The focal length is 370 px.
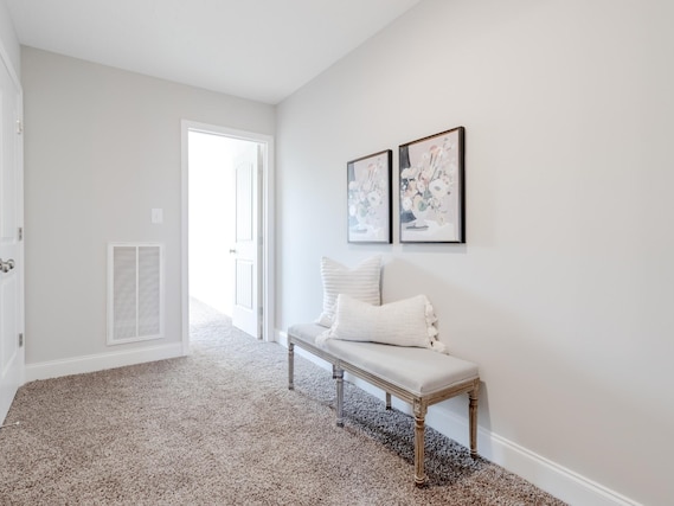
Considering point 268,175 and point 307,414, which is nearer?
point 307,414

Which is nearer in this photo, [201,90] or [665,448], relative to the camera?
[665,448]

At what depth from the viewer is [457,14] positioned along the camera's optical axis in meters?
1.85

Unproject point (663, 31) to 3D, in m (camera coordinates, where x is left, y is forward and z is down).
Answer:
(-1.07, 1.22, -0.72)

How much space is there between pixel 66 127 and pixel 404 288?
2.67 m

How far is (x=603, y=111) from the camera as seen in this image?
135 centimetres

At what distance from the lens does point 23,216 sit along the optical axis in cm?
248

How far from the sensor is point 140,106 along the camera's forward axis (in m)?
2.92

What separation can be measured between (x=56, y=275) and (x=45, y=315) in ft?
0.96

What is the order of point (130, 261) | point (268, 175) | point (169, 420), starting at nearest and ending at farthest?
1. point (169, 420)
2. point (130, 261)
3. point (268, 175)

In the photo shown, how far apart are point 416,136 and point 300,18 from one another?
39.9 inches

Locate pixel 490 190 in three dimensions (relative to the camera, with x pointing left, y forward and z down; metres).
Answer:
(-0.71, 1.71, -0.29)

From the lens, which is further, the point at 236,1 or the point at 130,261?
the point at 130,261

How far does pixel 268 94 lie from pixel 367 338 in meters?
2.42

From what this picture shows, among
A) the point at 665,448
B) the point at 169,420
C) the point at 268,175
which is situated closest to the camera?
the point at 665,448

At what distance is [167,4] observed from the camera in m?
2.05

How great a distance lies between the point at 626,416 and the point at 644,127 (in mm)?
1000

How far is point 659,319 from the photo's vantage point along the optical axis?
4.06ft

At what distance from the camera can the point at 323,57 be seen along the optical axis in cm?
266

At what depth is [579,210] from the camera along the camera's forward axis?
1.42m

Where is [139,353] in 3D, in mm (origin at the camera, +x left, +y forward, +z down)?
(1611, 2948, 820)

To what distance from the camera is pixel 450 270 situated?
1.91m

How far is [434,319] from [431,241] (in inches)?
16.6
